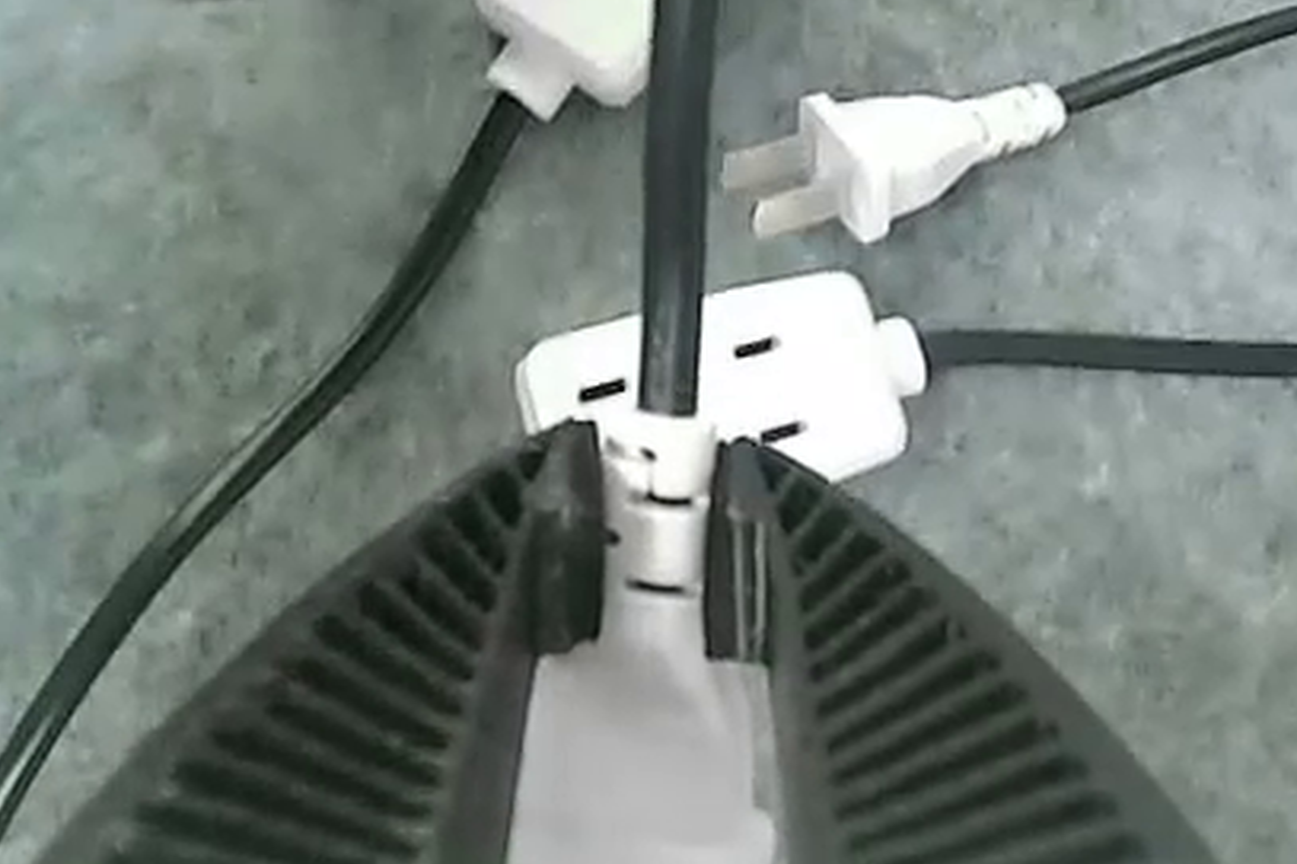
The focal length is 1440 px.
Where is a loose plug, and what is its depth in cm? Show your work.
Location: (893, 154)
Opposite edges: (891, 96), (897, 217)
Span in the image = √((897 − 891)² + (217 − 96)²) = 121 px
Actual span ≈ 1.9 cm
Distance = focal length × actual span / span in the image = 1440 × 1.9 / 121 = 22.6 cm
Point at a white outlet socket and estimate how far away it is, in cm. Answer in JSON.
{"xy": [760, 377], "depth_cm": 19.3}
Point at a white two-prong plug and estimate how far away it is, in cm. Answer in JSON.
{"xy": [642, 706], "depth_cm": 13.1}
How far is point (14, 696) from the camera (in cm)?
20.0
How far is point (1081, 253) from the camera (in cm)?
22.9
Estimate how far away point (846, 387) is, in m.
0.19
